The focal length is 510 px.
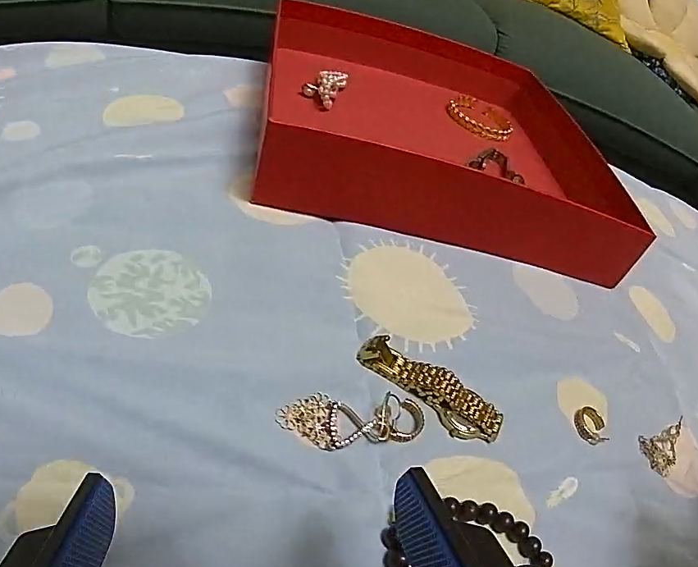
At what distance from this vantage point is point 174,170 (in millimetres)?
254

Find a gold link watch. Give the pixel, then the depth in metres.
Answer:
(431, 385), 0.199 metres

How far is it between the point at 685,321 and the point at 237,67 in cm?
38.7

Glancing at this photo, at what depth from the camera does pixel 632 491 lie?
0.658 ft

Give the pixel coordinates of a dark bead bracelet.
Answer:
(492, 525)

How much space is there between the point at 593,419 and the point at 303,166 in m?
0.184

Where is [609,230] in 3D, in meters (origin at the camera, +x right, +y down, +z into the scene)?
(0.153, -0.034, 0.269)

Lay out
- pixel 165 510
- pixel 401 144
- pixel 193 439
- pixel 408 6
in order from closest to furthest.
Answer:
1. pixel 165 510
2. pixel 193 439
3. pixel 401 144
4. pixel 408 6

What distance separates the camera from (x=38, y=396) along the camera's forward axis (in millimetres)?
150

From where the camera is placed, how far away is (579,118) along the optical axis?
3.122 ft

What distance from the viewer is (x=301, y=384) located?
188 millimetres

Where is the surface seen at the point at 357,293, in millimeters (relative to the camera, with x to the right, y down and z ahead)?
(4, 4, 229)

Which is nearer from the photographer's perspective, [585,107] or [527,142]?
[527,142]

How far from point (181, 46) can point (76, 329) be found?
2.588ft

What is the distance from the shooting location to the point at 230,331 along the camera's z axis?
7.68 inches

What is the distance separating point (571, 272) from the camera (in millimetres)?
295

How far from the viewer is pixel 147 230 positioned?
0.220m

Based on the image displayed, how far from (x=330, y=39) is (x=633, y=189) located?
32.1 cm

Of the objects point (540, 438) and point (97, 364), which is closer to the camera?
point (97, 364)
